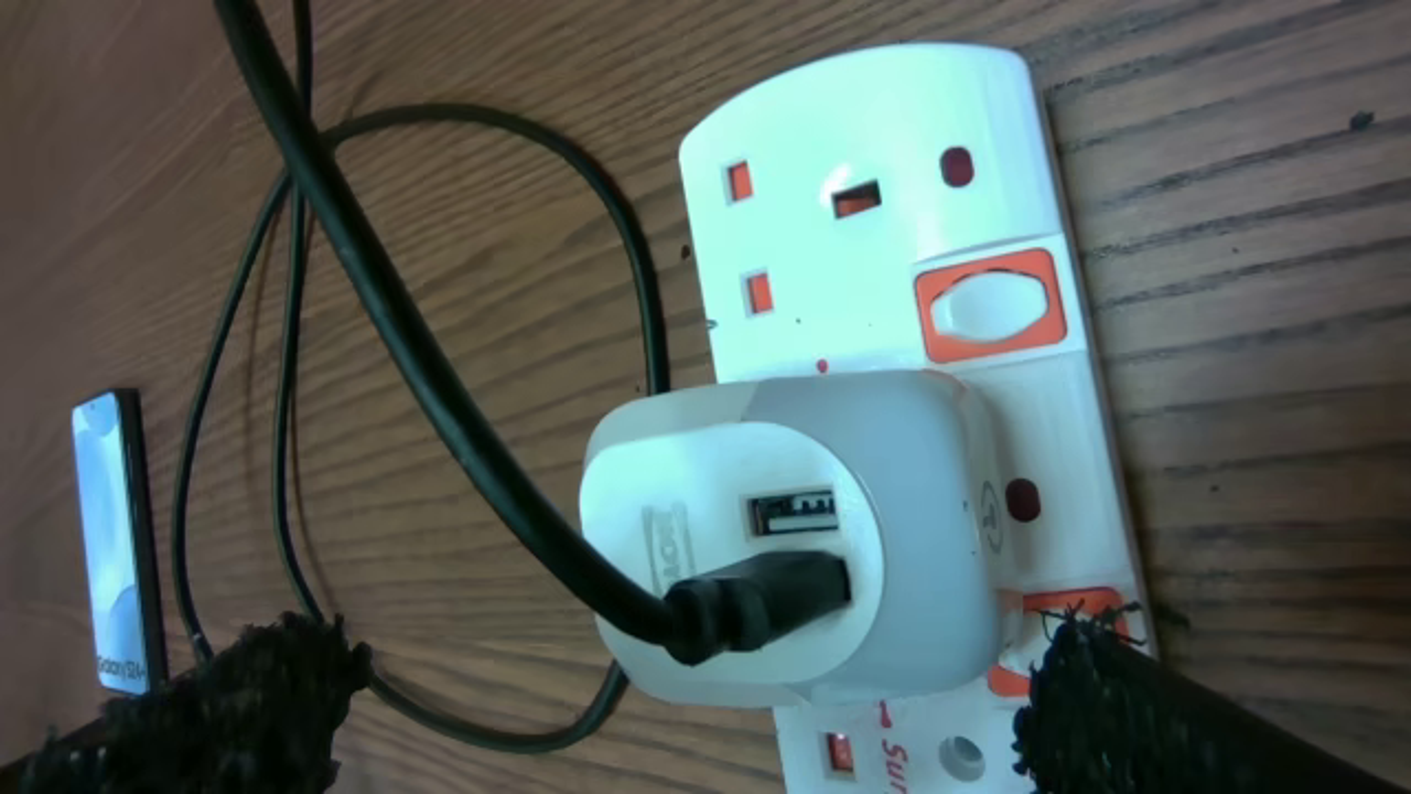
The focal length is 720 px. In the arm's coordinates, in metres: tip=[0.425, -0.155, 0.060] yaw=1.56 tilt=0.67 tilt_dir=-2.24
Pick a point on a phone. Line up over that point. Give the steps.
Phone: at (111, 455)
Spot straight below the gripper: (728, 637)
Error right in the picture ~ -0.406 m
Error up in the picture ~ -0.010 m (measured parallel to the ground, though from here the point appears above the landing spot)
Picture right, in the arm's axes = (cos(yaw), sin(yaw)) = (cos(1.56), sin(1.56)) = (0.011, 1.000)
Picture up, in the arm's axes = (-sin(yaw), cos(yaw)) = (-1.000, 0.011)
Move = error right * picture right + error up * picture up = -0.406 * (0.011, 1.000) + (-0.010) * (-1.000, 0.011) = (0.006, -0.406) m
Target = tip + move = (0.425, -0.155) + (0.006, -0.406) = (0.431, -0.561) m
Distance to move = sqrt(0.006**2 + (-0.406)**2) = 0.406 m
Already lined up (within 0.02 m)? 0.406 >= 0.02, so no
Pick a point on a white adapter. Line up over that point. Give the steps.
White adapter: at (825, 464)
Spot straight below the gripper: (728, 637)
Error right in the picture ~ 0.015 m
Error up in the picture ~ 0.025 m
Picture right, in the arm's axes = (cos(yaw), sin(yaw)) = (cos(1.56), sin(1.56)) = (0.011, 1.000)
Picture up, in the arm's axes = (-sin(yaw), cos(yaw)) = (-1.000, 0.011)
Move = error right * picture right + error up * picture up = 0.015 * (0.011, 1.000) + 0.025 * (-1.000, 0.011) = (-0.025, 0.015) m
Target = tip + move = (0.425, -0.155) + (-0.025, 0.015) = (0.400, -0.140) m
Distance to move = sqrt((-0.025)**2 + 0.015**2) = 0.029 m
Already lined up (within 0.02 m)? 0.029 >= 0.02, so no
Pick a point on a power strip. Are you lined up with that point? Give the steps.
Power strip: at (878, 223)
Spot straight below the gripper: (728, 637)
Error right in the picture ~ 0.010 m
Error up in the picture ~ 0.062 m
Picture right, in the arm's axes = (cos(yaw), sin(yaw)) = (cos(1.56), sin(1.56)) = (0.011, 1.000)
Picture up, in the arm's axes = (-sin(yaw), cos(yaw)) = (-1.000, 0.011)
Move = error right * picture right + error up * picture up = 0.010 * (0.011, 1.000) + 0.062 * (-1.000, 0.011) = (-0.062, 0.011) m
Target = tip + move = (0.425, -0.155) + (-0.062, 0.011) = (0.363, -0.144) m
Distance to move = sqrt((-0.062)**2 + 0.011**2) = 0.063 m
Lined up (within 0.02 m)? 0.063 >= 0.02, so no
